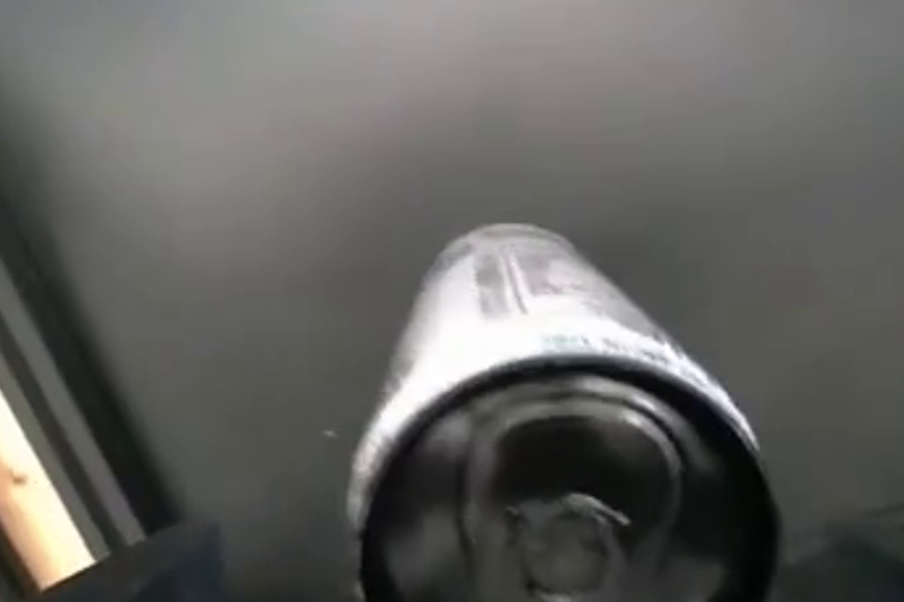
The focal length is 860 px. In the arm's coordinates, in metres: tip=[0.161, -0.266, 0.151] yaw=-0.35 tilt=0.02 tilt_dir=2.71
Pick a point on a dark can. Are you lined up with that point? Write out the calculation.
Dark can: at (553, 508)
Spot straight below the gripper: (517, 542)
Gap right in the picture ≈ 0.005 m
Gap up in the picture ≈ 0.005 m
Picture right, in the arm's axes = (cos(yaw), sin(yaw)) = (cos(-0.35), sin(-0.35)) = (0.939, -0.343)
Picture up, in the arm's axes = (-sin(yaw), cos(yaw)) = (0.343, 0.939)
Move = gap right · picture right + gap up · picture up = 0.005 · (0.939, -0.343) + 0.005 · (0.343, 0.939) = (0.006, 0.003) m
Goal = tip + move = (0.161, -0.266) + (0.006, 0.003) = (0.167, -0.263) m
Distance to move = √(0.006² + 0.003²) = 0.007 m
Lined up (within 0.02 m)? 0.007 < 0.02, so yes
